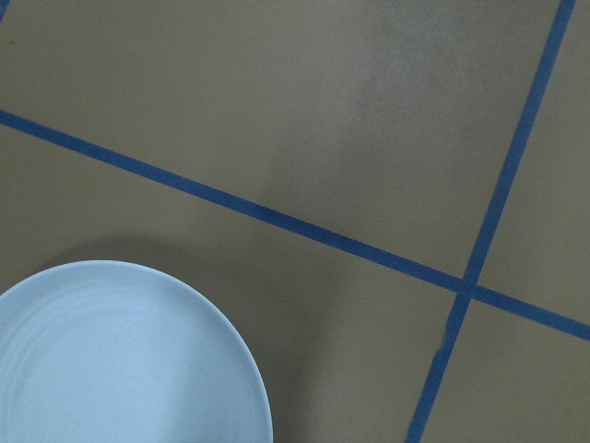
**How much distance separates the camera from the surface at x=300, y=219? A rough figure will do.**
Looks like 0.30m.

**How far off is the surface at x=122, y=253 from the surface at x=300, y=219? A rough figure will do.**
Around 0.13m, point to point.

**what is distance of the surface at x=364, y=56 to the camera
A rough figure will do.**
It's roughly 0.31m from the lens.

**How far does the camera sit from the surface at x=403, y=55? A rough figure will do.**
The camera is 0.30m from the surface at x=403, y=55.

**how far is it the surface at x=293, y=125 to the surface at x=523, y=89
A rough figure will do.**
The distance is about 0.16m.

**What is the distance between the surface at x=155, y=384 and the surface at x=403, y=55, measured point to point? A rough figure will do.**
I'd say 0.29m.

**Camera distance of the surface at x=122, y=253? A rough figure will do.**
Somewhere near 0.31m.

